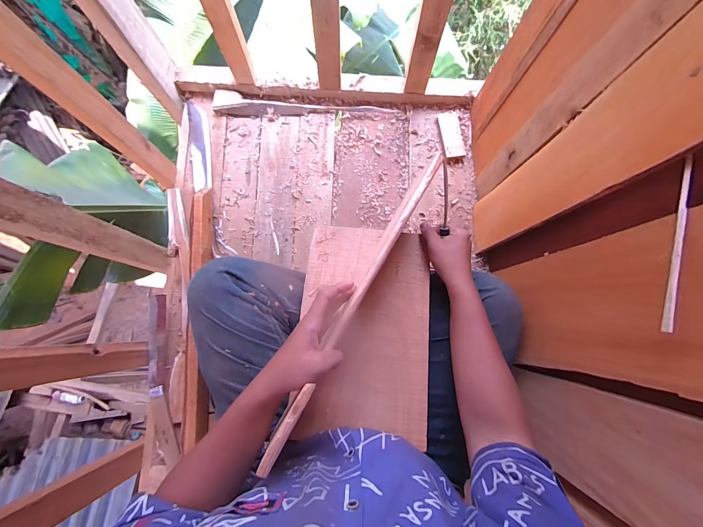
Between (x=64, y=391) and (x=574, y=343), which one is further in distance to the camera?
(x=64, y=391)

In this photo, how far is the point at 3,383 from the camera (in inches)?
16.06

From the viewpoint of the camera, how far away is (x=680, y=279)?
0.283 metres

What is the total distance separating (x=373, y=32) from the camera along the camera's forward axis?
180.8 centimetres

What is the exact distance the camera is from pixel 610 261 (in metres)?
0.365

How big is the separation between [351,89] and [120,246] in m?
0.598

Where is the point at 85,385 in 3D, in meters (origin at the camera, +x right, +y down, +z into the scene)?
(-1.164, 0.537, 1.389)

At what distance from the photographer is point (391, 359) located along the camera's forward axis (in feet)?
1.608

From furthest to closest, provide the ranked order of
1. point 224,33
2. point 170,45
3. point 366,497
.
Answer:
1. point 170,45
2. point 224,33
3. point 366,497

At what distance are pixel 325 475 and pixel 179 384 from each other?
44.2cm

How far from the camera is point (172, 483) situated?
14.45 inches

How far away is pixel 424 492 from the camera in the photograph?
0.313 meters

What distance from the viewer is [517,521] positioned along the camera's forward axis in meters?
0.286

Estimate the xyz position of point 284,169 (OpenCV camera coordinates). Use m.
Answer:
(-0.159, -0.222, 0.752)

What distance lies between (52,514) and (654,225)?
2.792ft

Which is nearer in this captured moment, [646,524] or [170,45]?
[646,524]

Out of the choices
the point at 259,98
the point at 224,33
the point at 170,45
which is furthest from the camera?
the point at 170,45

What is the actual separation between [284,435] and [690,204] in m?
0.445

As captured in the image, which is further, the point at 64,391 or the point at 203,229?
the point at 64,391

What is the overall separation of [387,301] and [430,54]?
0.526m

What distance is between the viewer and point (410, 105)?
2.557 ft

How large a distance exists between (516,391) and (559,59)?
1.545 feet

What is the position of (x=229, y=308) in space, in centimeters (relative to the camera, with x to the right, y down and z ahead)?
(-17.9, 6.5, 46.5)
